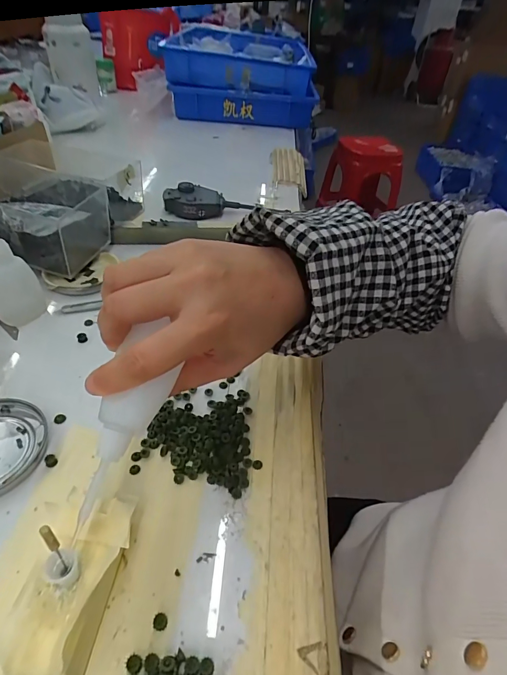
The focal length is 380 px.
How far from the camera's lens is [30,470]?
26.4cm

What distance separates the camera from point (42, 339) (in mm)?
364

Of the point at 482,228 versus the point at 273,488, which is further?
the point at 482,228

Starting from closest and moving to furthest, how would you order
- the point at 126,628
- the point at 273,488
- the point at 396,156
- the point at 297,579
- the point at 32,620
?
the point at 32,620
the point at 126,628
the point at 297,579
the point at 273,488
the point at 396,156

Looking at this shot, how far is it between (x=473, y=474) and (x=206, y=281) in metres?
0.192

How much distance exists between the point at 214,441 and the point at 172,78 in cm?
96.6

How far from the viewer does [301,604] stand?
21.9cm

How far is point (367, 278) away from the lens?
0.850 feet

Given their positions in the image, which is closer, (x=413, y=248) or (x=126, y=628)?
(x=126, y=628)

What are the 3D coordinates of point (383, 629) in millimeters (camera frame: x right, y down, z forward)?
(86, 194, 252)

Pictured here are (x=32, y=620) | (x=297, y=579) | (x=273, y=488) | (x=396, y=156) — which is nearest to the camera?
(x=32, y=620)

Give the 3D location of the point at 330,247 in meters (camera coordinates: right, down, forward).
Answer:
(0.045, -0.052, 0.218)

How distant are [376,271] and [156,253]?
14.8 cm

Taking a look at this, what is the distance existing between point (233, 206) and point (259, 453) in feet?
1.364

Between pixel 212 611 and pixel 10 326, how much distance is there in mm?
306

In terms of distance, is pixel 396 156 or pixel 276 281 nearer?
pixel 276 281

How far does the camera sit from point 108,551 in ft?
0.662

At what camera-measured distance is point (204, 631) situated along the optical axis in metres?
0.206

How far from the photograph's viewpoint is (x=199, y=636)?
0.672ft

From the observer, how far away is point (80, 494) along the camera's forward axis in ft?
0.730

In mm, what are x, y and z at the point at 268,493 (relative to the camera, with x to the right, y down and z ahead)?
(11, 109, 265)

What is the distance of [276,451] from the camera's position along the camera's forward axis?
29.0 centimetres

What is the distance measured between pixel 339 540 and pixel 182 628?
227mm
